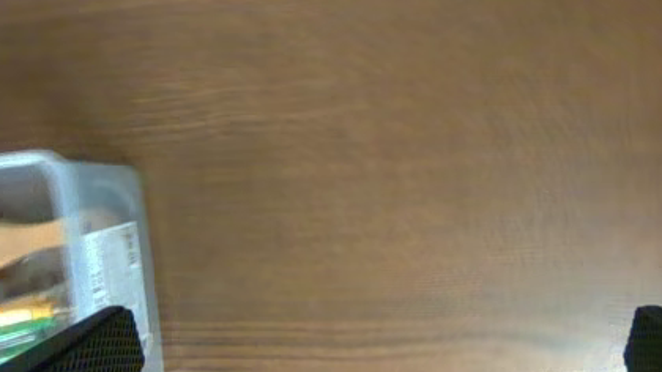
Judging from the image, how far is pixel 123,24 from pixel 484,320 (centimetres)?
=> ~34.4 cm
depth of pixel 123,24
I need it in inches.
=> Pixel 123,24 sits about 15.4 in away.
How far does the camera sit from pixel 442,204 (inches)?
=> I'd say 14.1 in.
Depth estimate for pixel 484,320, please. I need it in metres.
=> Roughly 0.359 m from the viewpoint.
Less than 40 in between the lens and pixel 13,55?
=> Yes.
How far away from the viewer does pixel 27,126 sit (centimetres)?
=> Depth: 41.1 cm.
